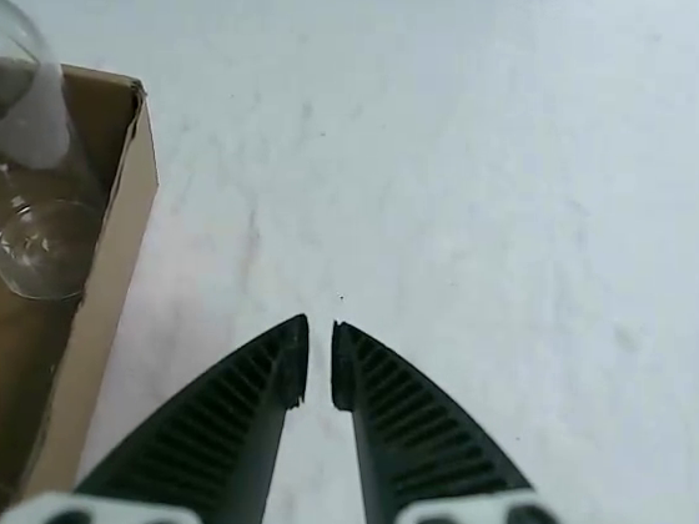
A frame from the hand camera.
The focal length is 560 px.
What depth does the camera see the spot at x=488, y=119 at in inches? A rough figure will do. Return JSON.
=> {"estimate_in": 11}
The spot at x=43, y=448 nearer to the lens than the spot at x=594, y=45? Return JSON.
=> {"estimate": true}
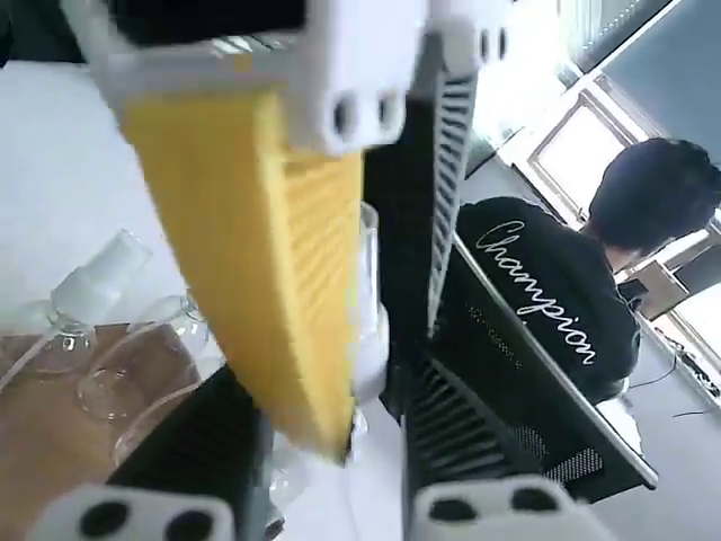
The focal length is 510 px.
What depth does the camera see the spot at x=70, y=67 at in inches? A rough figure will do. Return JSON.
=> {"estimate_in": 21}
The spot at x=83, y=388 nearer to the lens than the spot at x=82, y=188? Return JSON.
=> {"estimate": true}
